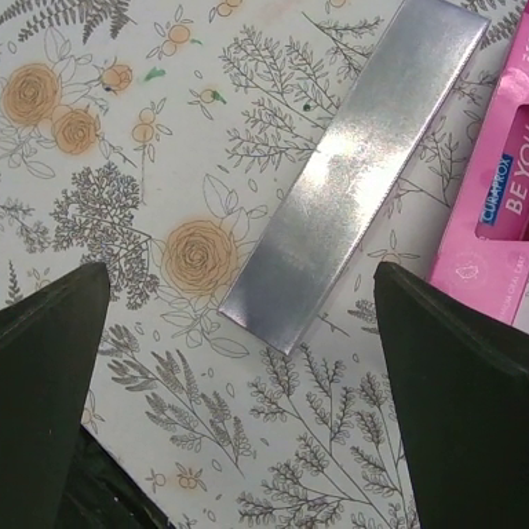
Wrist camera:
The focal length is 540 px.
If this image were split down the middle into two tiles, which tile would lack the pink box seen at (486,254), right or left?
left
If the centre marker had to be moved to sit on the silver box seen at (426,47), should the marker go right or left?
right
